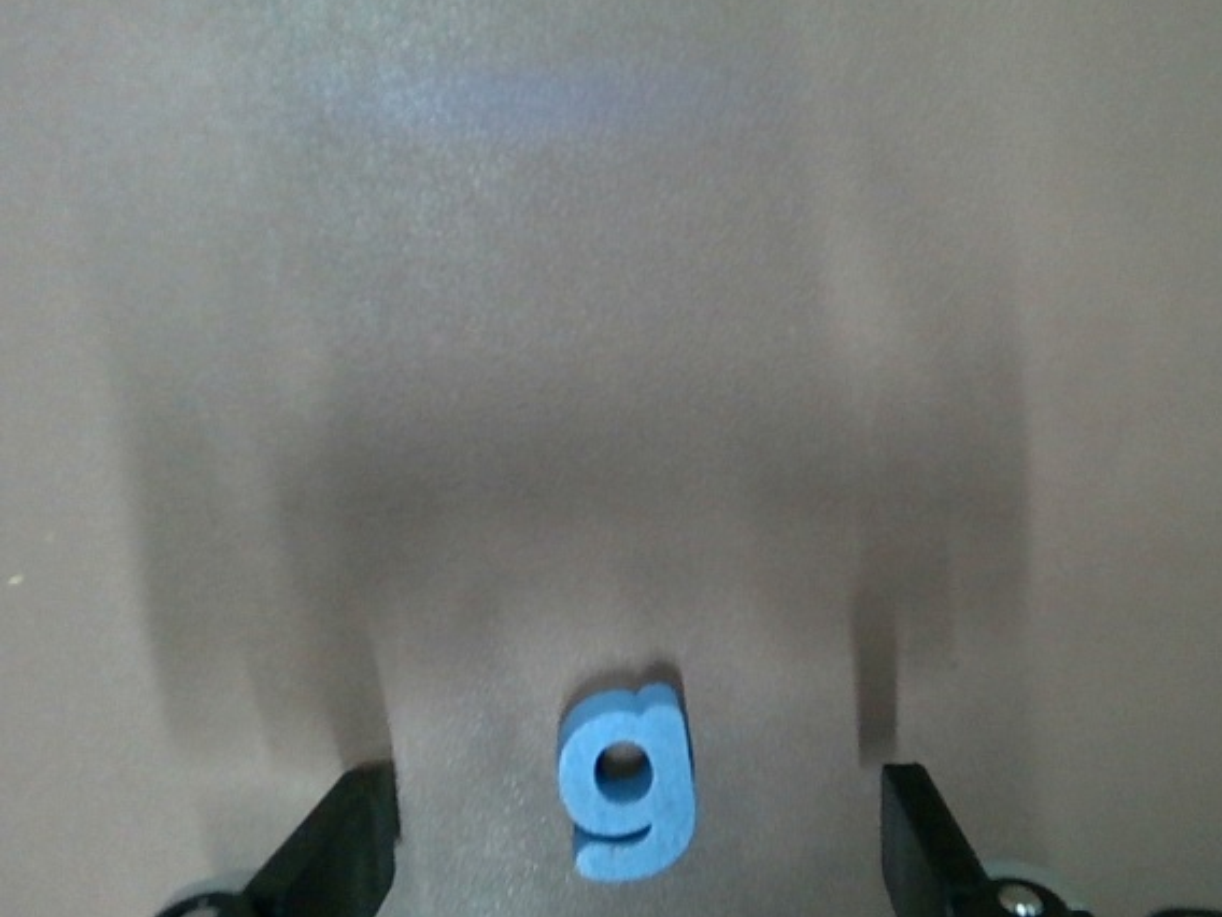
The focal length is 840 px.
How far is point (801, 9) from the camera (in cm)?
13.8
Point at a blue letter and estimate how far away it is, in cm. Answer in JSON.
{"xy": [633, 821], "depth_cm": 14.7}
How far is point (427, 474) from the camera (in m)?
0.14
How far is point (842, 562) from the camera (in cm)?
15.4
